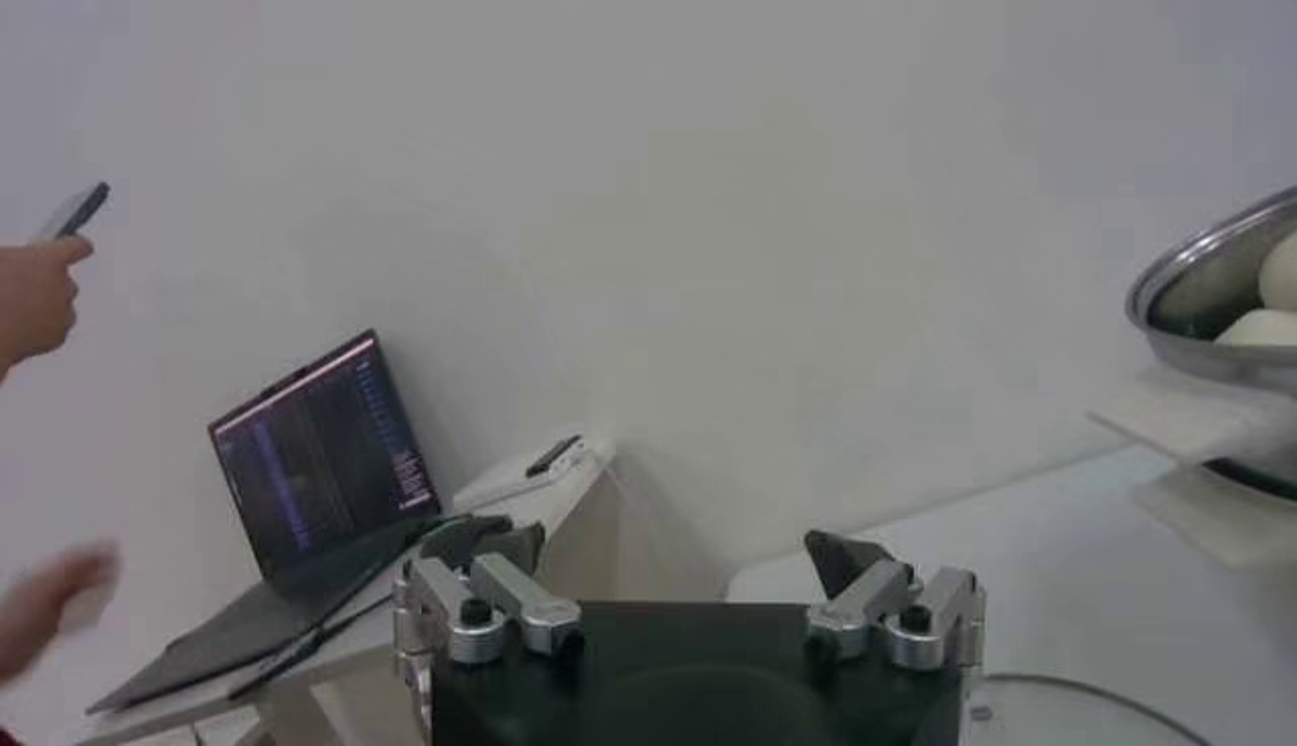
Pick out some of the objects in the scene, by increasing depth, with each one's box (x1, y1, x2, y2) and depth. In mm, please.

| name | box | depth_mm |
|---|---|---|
| white round object | [1216, 308, 1297, 347] | 331 |
| white round object | [1258, 233, 1297, 312] | 396 |
| metal bowl | [1127, 186, 1297, 393] | 402 |
| black laptop | [87, 330, 440, 714] | 949 |

